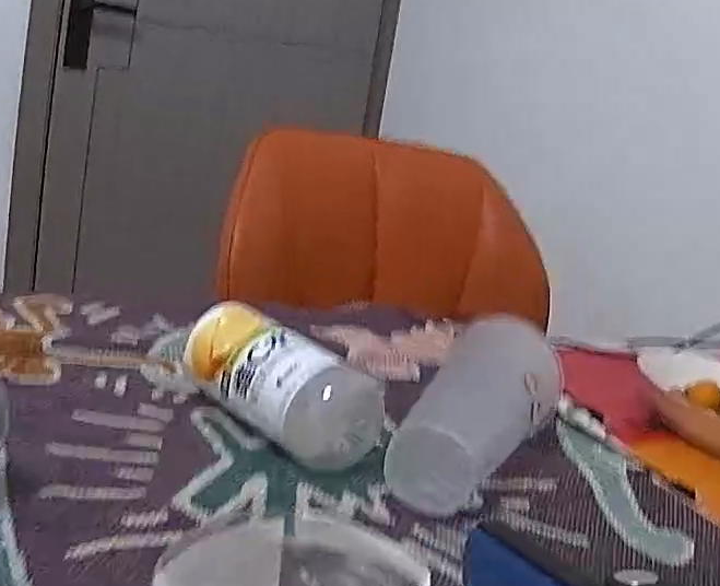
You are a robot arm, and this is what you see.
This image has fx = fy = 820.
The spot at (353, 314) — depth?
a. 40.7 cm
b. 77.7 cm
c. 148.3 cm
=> b. 77.7 cm
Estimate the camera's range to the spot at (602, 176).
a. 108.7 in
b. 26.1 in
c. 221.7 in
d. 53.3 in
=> d. 53.3 in
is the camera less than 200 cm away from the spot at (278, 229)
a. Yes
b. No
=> a. Yes
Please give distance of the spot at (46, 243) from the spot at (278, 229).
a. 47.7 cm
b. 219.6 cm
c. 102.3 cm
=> c. 102.3 cm
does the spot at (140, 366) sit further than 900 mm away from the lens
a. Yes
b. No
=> b. No
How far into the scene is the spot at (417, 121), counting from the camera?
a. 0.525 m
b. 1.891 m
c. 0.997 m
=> b. 1.891 m
